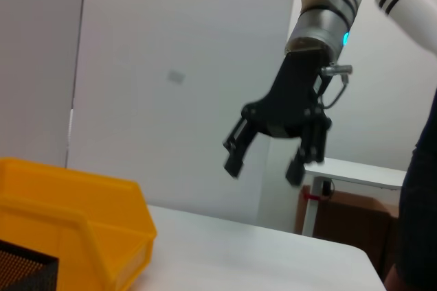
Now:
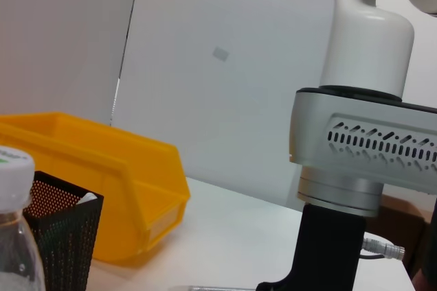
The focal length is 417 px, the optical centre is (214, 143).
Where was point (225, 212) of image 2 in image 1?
[195, 241]
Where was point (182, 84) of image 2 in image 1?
[139, 111]
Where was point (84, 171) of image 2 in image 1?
[38, 225]
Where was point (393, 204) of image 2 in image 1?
[359, 203]
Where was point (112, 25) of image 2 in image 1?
[58, 58]
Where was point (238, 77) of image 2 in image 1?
[195, 100]
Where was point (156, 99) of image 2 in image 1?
[113, 128]
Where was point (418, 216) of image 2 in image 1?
[383, 211]
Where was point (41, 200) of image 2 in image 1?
out of view
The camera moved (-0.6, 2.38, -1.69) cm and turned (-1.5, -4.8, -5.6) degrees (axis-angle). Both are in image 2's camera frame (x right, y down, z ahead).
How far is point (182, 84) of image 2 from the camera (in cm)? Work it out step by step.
In image 1: (139, 111)
Lens distortion: small
With the camera's turn undone = (139, 111) rotated by (1.5, 4.8, 5.6) degrees = (178, 95)
Shift in y = 95 - 84 = 11 px
Pixels from centre = 95 - 143 = -48 px
Depth = (focal length * move down - pixels from centre * move ahead) / shift = (417 * 2.38 - (-48) * (-1.69)) / 11 = (992.46 - 81.12) / 11 = 911.34 / 11 = 82.8 cm
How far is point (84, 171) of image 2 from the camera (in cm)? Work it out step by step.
In image 1: (38, 225)
Lens distortion: small
With the camera's turn undone = (38, 225) rotated by (1.5, 4.8, 5.6) degrees = (72, 196)
Shift in y = 196 - 171 = 25 px
Pixels from centre = 196 - 143 = 53 px
Depth = (focal length * move down - pixels from centre * move ahead) / shift = (417 * 2.38 - 53 * (-1.69)) / 25 = (992.46 - (-89.57)) / 25 = 1082.03 / 25 = 43.3 cm
